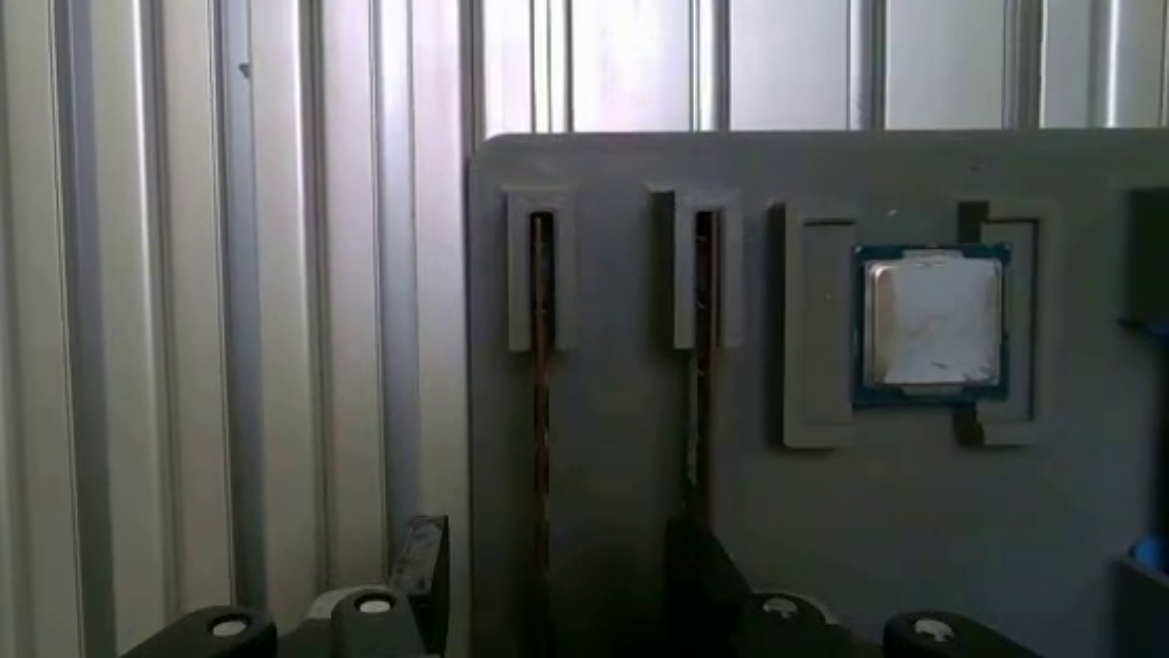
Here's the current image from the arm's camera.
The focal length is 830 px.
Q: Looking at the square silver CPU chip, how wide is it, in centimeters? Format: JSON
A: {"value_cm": 3.4}
